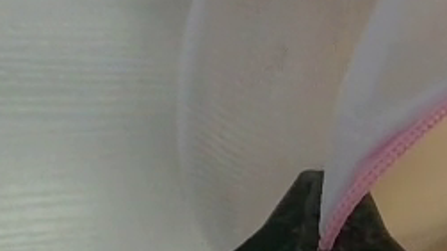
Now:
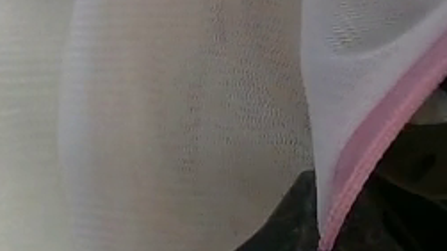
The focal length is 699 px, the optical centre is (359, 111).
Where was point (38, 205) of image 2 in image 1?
[146, 206]
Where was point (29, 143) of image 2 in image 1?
[142, 145]
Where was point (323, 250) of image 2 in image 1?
on the gripper
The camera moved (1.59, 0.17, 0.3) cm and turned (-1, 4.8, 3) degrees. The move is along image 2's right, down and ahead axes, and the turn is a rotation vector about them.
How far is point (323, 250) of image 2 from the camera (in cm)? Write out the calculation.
Same point in image 1: it moves with the camera, so can't triangulate
Estimated depth ≈ 10.0 cm
